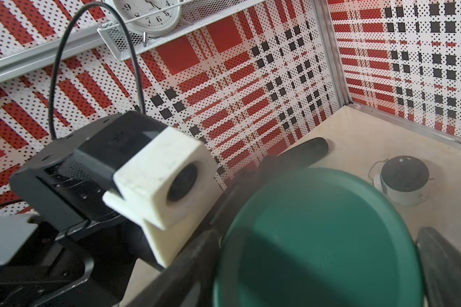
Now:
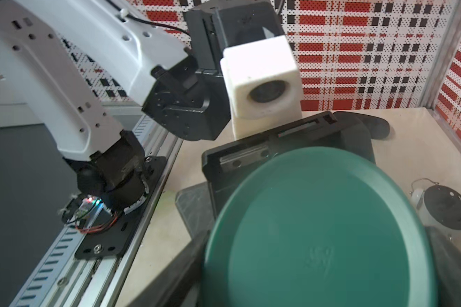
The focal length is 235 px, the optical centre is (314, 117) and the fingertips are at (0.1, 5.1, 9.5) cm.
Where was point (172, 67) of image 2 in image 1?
[15, 255]
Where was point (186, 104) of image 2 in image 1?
[56, 285]
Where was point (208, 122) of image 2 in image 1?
[103, 286]
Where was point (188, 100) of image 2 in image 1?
[56, 278]
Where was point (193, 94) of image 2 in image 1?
[62, 266]
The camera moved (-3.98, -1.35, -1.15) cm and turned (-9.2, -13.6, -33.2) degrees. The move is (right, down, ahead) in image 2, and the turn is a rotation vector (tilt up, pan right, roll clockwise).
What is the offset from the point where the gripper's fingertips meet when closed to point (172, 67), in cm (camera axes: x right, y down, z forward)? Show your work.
In image 1: (15, 255)
Lens distortion: small
Corrected for the turn = (15, 255) rotated by (9.2, 13.6, 33.2) degrees = (122, 62)
Parallax in x = 122 - 172 = -50 px
Pixels from centre = 122 - 314 = -192 px
Depth = (focal length * move right - pixels from centre * move ahead) / parallax = (235 * (-3.98) - (-192) * (-1.15)) / (-50) = (-935.3 - 220.8) / (-50) = -1156.1 / (-50) = 23.1 cm
Right of the camera ~ -14.0 cm
Down from the camera ~ -4.6 cm
Offset = (right, down, depth) - fingertips = (-14.0, -4.6, 23.1) - (0.1, 5.1, 9.5) = (-14.1, -9.7, 13.6) cm
Between the fingers? no
